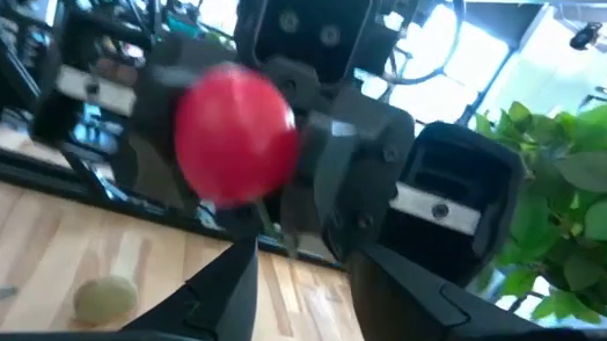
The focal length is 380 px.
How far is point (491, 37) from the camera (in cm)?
391.5
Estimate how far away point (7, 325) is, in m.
0.38
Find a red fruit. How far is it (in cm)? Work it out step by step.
Position in the image: (236, 137)
Edges: (196, 79), (268, 192)
Span in pixels = √((268 - 196)² + (192 - 79)²) = 134 px
Actual span ≈ 2.7 cm
Depth = focal length × actual span / span in pixels = 380 × 2.7 / 134 = 7.7 cm
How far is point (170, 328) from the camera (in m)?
0.06
